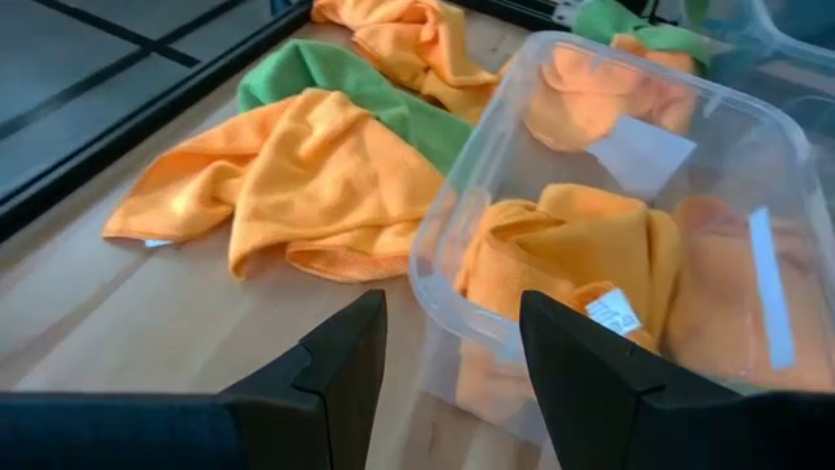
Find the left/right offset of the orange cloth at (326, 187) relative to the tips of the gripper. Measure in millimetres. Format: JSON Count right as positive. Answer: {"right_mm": -87}
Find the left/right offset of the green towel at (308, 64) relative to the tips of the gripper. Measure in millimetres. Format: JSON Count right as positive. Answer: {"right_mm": -117}
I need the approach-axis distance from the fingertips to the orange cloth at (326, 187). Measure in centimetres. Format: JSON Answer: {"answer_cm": 23.9}
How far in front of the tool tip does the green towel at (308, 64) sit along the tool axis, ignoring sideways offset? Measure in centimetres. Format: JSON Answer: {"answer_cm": 33.3}
